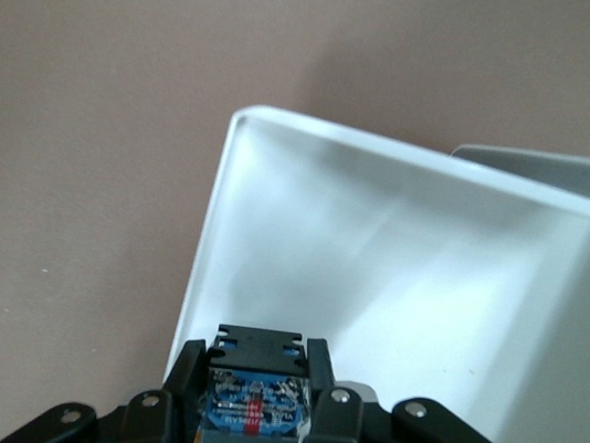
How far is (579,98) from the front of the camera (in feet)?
0.83

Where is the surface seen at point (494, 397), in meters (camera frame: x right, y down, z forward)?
(0.107, 0.094, 0.235)

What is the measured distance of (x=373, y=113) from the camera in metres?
0.24

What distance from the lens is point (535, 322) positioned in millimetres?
223

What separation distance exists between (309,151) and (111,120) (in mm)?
111

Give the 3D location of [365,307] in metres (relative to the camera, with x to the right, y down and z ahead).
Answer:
(0.040, 0.049, 0.247)

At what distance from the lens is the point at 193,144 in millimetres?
236

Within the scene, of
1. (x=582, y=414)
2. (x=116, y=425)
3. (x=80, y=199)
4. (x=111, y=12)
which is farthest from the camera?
(x=80, y=199)

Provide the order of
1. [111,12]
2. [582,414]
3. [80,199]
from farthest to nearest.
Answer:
[80,199]
[111,12]
[582,414]

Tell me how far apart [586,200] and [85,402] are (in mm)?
292

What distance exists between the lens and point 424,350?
0.25 metres

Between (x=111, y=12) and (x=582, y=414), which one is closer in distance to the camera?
(x=582, y=414)

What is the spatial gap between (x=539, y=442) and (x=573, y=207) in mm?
120

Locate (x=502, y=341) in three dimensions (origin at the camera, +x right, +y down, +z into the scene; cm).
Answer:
(11.3, 6.5, 23.7)

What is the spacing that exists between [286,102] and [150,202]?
96 mm

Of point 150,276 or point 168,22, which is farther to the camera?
point 150,276

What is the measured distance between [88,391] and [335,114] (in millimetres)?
228

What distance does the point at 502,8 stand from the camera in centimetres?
23.4

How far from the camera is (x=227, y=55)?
226 mm

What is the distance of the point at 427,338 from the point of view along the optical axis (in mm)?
248

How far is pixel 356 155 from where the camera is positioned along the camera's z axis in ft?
0.80

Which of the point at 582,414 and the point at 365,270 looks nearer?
the point at 582,414

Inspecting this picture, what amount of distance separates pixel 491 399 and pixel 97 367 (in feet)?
0.76
